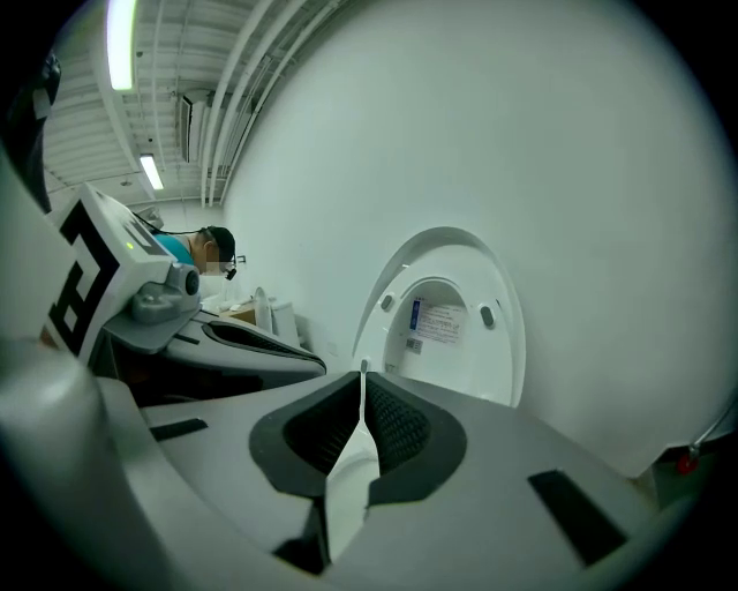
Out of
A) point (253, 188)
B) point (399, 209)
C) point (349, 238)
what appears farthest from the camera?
point (253, 188)

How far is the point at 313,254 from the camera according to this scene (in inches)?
35.83

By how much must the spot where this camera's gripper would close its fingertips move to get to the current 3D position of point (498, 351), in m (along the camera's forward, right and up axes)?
(0.163, 0.252, -0.062)

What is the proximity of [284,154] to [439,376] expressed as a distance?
1574 mm

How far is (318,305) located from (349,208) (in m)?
0.538

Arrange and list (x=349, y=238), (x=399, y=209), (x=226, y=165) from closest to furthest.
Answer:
(x=399, y=209) → (x=349, y=238) → (x=226, y=165)

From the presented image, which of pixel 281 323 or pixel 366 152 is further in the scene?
pixel 281 323

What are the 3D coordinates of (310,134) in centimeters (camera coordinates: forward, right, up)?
(79.0, -32.3, 89.9)

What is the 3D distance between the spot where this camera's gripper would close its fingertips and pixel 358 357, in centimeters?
37.8

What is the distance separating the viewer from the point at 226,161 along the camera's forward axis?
1852 mm

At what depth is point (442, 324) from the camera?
409 millimetres

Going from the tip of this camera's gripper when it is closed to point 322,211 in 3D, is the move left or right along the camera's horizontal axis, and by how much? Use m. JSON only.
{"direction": "left", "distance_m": 0.210}

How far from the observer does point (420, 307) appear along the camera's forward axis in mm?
446

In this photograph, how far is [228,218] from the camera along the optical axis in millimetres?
2605

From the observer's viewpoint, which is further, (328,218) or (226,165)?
(226,165)

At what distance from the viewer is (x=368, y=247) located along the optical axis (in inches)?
25.20

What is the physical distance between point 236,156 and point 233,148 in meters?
0.132

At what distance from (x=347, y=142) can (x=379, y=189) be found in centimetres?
32.1

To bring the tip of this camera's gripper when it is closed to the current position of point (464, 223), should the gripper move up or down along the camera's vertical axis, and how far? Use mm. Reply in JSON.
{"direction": "up", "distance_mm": 223}

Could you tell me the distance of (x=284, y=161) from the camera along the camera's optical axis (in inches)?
40.30

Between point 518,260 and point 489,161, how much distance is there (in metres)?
0.256

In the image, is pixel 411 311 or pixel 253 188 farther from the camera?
pixel 253 188

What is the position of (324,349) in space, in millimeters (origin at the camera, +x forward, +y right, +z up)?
(1001, -251, -357)

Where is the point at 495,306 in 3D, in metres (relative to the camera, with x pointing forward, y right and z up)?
(0.290, 0.246, -0.032)

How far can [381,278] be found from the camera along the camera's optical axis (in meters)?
0.479

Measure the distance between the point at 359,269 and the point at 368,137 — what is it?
525 millimetres

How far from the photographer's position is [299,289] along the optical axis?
3.530 ft
